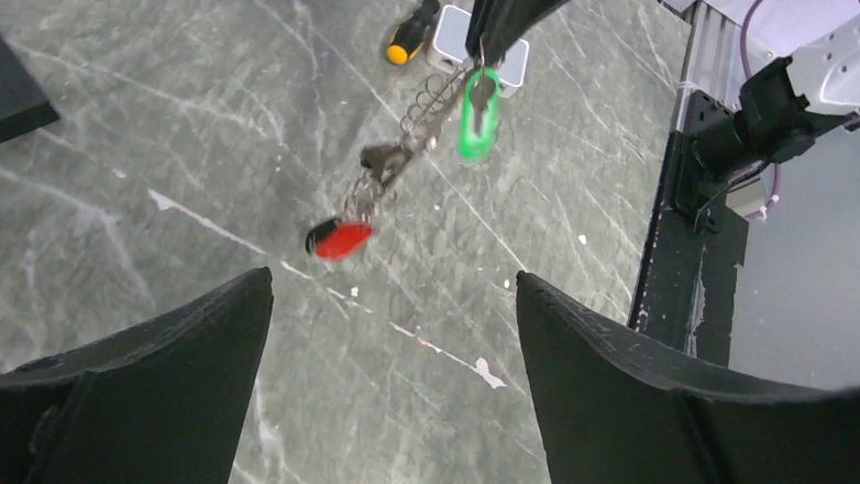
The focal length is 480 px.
Quick sanity check: is the red key seen at (341, 239) closer than 300 millimetres to the end effector tips?
yes
Quick sanity check: is the green key seen at (477, 121) closer than 50 millimetres to the end effector tips?
no
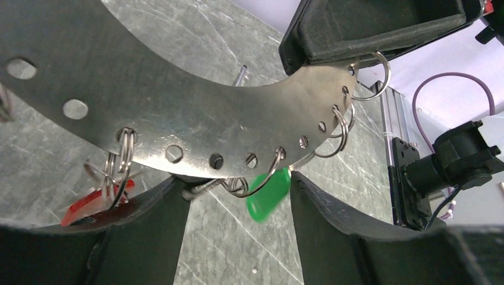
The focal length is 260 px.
Quick sanity check: is the green key seen at (268, 195) closer than 60 millimetres to the end effector tips?
yes
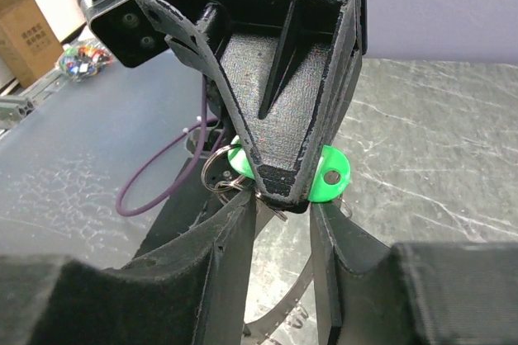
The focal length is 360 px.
Quick sanity check: is the green key seen at (326, 177) closer than 10 millimetres to the end effector tips?
no
